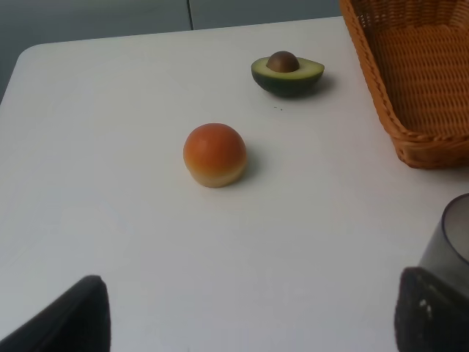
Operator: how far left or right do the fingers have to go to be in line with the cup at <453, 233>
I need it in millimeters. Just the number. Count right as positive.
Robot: +158
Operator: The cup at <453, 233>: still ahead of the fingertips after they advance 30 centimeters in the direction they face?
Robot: no
